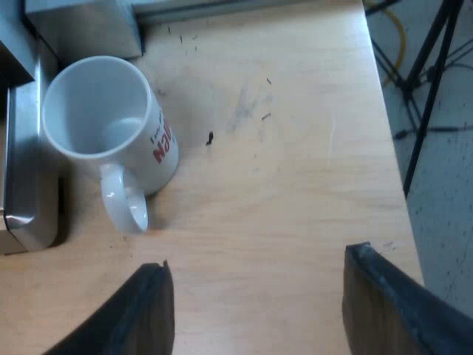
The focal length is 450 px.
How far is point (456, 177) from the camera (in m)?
1.16
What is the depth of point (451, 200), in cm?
113.9
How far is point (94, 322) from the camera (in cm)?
8.7
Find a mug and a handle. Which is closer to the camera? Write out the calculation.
Mug: pixel (104, 120), depth ≈ 39.1 cm
Handle: pixel (122, 195), depth ≈ 31.7 cm
Compare the depths: 31.7 < 39.1
Closer to the camera: handle
